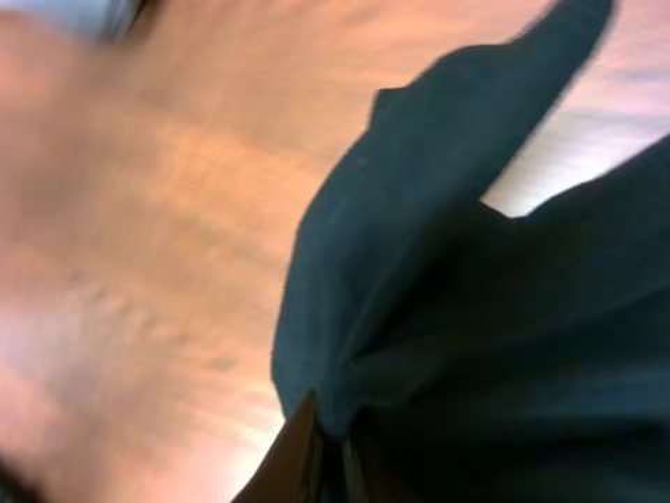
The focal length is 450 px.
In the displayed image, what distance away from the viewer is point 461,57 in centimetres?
29.8

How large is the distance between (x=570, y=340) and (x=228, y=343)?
0.241 metres

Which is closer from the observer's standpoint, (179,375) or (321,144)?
(321,144)

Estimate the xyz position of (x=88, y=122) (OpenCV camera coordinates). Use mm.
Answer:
(-228, -119, 414)

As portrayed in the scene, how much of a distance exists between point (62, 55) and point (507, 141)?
16.32 inches

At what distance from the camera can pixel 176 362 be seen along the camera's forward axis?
0.373m

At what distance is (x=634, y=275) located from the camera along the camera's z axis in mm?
249

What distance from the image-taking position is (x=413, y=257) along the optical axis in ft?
0.945

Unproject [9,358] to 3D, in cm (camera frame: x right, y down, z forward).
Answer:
(-32.1, 10.5, 44.0)

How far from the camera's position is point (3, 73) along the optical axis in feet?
1.493

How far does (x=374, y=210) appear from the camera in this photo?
0.299 metres

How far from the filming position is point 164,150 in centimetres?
38.4

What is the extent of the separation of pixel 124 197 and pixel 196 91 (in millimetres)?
113

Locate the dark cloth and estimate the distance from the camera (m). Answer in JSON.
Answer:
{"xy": [559, 280], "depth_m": 0.261}

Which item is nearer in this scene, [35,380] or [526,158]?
[526,158]

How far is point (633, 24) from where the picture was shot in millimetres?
270

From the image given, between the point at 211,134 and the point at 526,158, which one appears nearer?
the point at 526,158

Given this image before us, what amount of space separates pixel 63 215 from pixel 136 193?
89 mm
